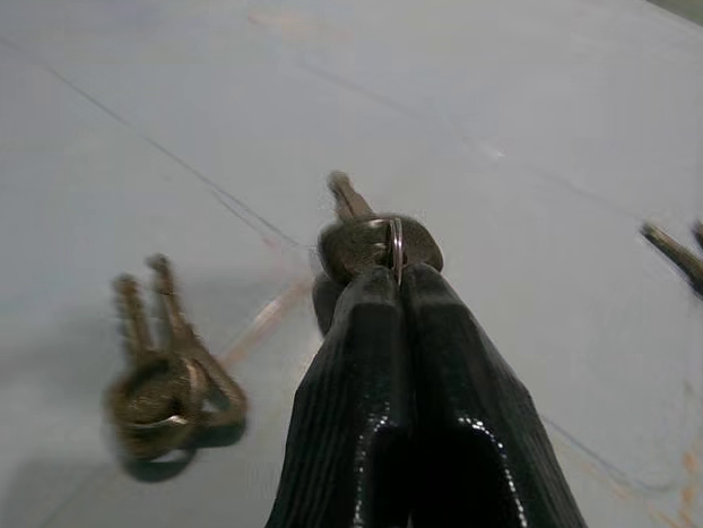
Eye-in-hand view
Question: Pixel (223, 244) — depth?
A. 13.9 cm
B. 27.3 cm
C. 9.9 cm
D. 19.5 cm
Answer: A.

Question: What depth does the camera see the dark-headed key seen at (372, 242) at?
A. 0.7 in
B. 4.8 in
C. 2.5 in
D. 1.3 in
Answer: B.

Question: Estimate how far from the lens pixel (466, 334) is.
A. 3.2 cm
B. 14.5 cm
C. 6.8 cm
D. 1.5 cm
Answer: C.

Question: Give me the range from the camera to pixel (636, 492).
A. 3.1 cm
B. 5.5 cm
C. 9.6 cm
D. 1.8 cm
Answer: C.

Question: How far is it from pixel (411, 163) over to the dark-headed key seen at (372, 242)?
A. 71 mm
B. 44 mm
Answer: A.

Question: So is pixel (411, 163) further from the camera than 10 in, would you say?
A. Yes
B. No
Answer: B.

